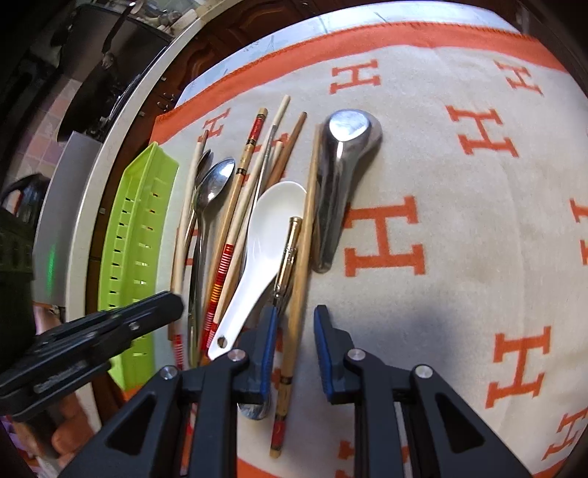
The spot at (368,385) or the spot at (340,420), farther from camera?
the spot at (340,420)

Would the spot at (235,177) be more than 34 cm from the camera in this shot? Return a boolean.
false

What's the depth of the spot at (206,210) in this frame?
about 19.5 cm

